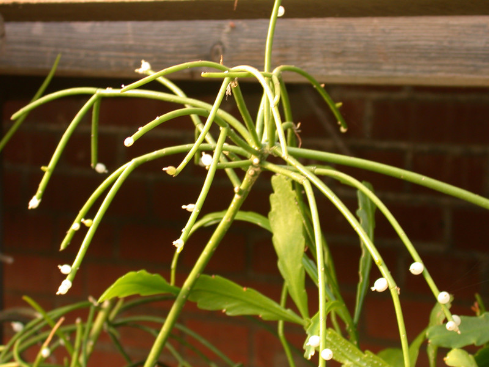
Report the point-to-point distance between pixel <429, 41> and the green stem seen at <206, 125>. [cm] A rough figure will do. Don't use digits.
Twenty-three centimetres
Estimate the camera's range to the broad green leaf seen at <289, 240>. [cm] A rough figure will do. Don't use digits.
Fifty centimetres
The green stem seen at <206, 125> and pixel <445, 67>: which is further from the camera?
Pixel <445, 67>
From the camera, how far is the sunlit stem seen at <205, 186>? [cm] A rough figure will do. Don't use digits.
Thirty-nine centimetres
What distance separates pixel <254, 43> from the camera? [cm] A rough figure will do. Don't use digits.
Sixty-one centimetres
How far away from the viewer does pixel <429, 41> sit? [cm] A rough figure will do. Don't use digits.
Fifty-six centimetres
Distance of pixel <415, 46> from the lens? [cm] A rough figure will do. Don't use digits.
Fifty-seven centimetres
